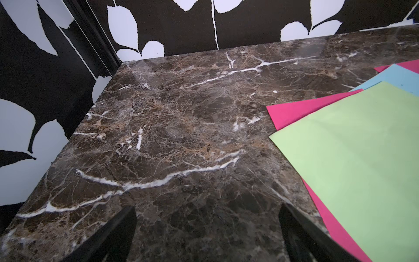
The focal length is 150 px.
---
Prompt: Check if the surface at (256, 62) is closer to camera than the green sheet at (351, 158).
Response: Nope

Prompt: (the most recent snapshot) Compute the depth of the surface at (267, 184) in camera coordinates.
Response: About 161 millimeters

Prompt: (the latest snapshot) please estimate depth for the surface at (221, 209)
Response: About 153 millimeters

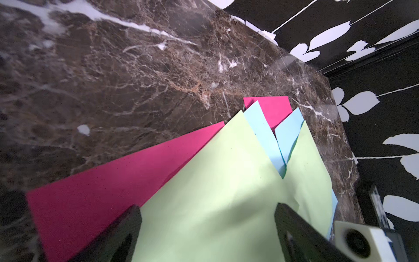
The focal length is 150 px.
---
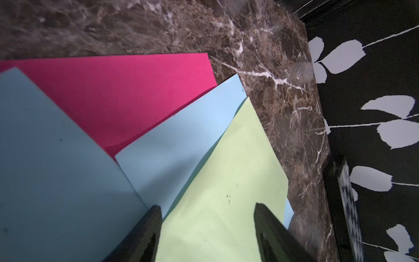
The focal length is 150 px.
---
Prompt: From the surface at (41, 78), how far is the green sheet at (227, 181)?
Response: About 140 millimeters

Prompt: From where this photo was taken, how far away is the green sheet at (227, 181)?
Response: About 139 millimeters

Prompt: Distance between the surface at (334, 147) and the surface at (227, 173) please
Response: About 564 millimeters

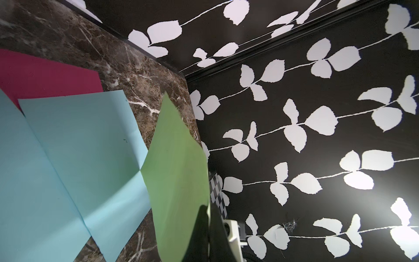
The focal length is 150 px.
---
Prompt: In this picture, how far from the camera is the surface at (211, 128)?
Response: About 701 millimeters

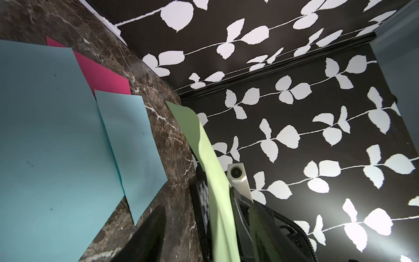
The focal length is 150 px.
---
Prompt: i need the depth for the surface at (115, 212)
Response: About 213 millimeters

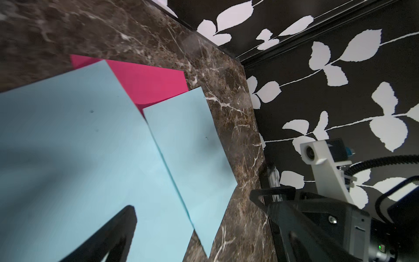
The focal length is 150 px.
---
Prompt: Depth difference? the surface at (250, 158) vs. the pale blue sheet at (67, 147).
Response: About 332 millimeters

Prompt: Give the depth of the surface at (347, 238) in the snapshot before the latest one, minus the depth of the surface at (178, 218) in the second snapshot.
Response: 519 millimeters

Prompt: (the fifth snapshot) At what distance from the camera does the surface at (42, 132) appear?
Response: About 151 millimeters

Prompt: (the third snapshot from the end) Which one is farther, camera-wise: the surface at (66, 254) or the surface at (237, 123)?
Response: The surface at (237, 123)

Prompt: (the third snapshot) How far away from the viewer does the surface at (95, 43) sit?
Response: About 87 millimeters

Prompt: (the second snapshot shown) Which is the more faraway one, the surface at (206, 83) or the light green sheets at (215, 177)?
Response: The surface at (206, 83)

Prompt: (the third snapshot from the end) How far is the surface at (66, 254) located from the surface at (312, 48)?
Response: About 810 millimeters

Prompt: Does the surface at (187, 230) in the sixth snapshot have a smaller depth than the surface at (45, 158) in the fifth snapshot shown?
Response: Nope

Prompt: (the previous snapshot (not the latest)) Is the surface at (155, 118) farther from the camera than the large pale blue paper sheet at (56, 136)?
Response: Yep

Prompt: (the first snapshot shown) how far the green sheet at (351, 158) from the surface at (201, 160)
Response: About 171 millimeters

